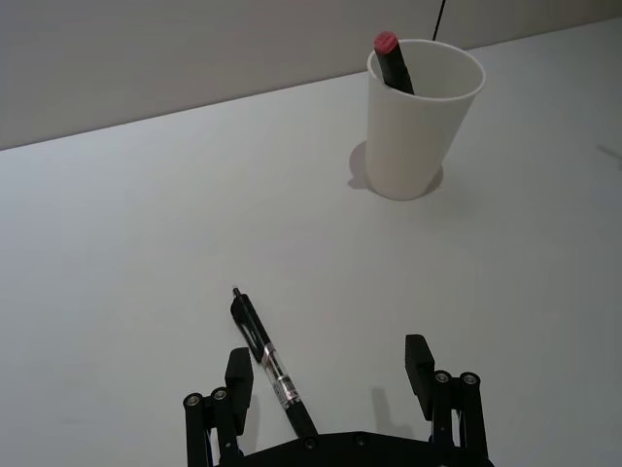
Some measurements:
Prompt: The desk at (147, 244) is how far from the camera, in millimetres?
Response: 299 mm

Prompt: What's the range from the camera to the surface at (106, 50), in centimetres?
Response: 34.8 cm

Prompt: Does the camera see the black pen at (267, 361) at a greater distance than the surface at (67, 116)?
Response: No

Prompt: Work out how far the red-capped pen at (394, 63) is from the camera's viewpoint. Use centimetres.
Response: 24.2 cm

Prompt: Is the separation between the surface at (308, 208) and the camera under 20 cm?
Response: No

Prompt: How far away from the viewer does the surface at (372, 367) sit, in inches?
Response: 10.4 in

